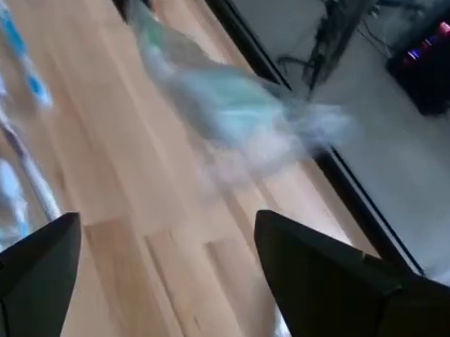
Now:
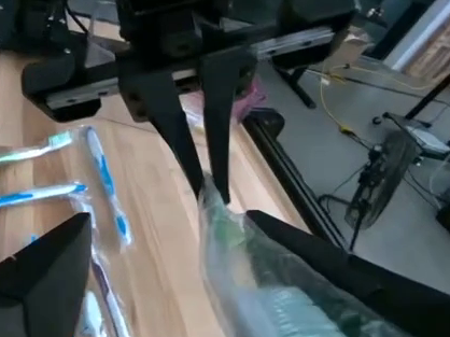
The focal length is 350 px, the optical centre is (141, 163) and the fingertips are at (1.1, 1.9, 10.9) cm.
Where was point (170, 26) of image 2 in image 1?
out of view
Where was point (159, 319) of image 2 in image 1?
[92, 179]
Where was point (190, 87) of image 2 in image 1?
out of view
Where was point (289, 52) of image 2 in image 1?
out of view
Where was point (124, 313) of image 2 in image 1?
[47, 177]
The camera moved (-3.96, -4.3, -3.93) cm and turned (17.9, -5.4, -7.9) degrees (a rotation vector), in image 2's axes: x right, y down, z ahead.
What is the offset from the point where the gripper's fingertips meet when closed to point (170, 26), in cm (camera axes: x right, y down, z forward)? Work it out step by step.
In image 1: out of view, so can't triangulate
Depth by eye ~ 18.7 cm
Right of the camera = (x - centre x) * depth / focal length = (170 - 141) * 18.7 / 350 = 1.5 cm
Down from the camera = (y - centre y) * depth / focal length = (26 - 163) * 18.7 / 350 = -7.3 cm
From the fingertips = (right, down, depth) - fingertips = (1.5, -7.3, 18.7) - (1.1, 1.9, 10.9) = (0.4, -9.2, 7.8) cm
Between the fingers? no
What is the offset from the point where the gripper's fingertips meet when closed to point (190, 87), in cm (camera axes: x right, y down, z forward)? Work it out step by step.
In image 1: out of view, so can't triangulate
Depth by eye ~ 22.3 cm
Right of the camera = (x - centre x) * depth / focal length = (190 - 141) * 22.3 / 350 = 3.1 cm
Down from the camera = (y - centre y) * depth / focal length = (87 - 163) * 22.3 / 350 = -4.8 cm
From the fingertips = (right, down, depth) - fingertips = (3.1, -4.8, 22.3) - (1.1, 1.9, 10.9) = (2.0, -6.7, 11.4) cm
Between the fingers? no
